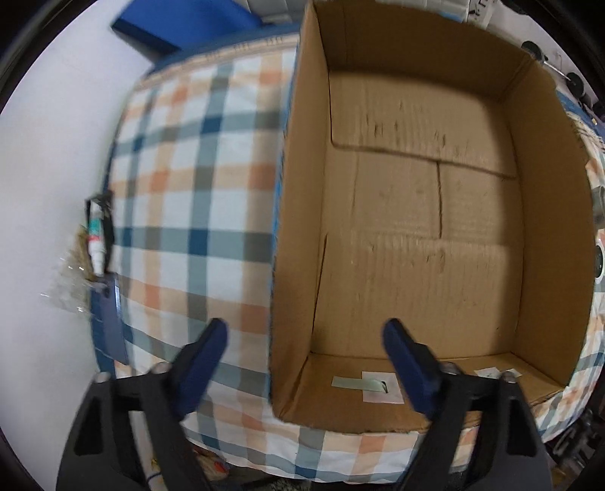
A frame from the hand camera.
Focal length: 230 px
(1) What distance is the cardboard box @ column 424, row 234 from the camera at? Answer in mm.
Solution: Estimated at 207 mm.
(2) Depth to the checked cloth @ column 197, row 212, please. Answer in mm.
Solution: I'd say 254 mm.
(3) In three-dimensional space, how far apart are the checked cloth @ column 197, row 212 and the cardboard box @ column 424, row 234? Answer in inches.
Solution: 10.0 in or so.
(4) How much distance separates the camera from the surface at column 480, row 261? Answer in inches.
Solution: Roughly 7.6 in from the viewpoint.
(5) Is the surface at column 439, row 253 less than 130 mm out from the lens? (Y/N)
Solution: N
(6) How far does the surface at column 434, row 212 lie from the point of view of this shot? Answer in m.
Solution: 0.206 m or so.
